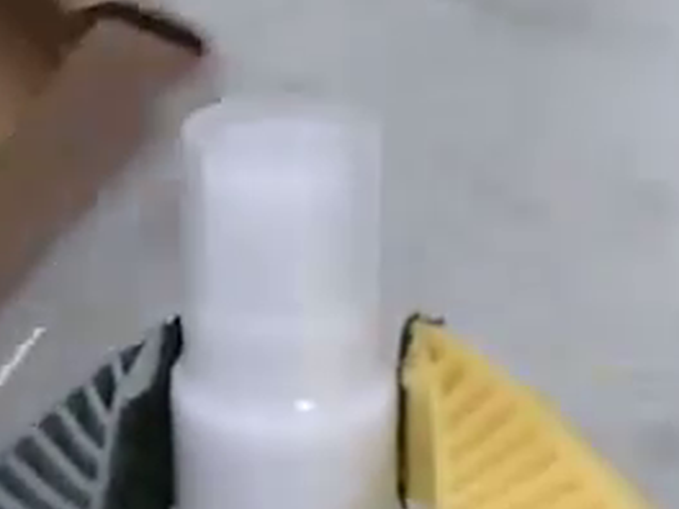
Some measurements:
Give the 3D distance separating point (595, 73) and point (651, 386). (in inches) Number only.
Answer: 2.3
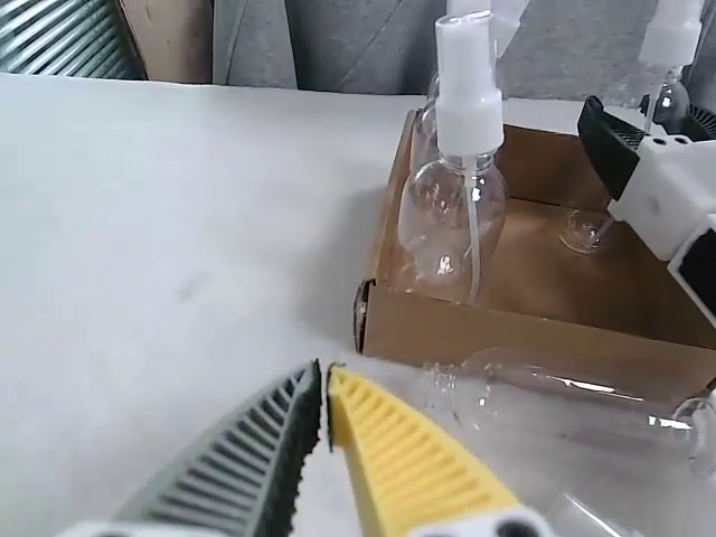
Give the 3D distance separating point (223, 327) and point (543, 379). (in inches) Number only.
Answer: 6.9
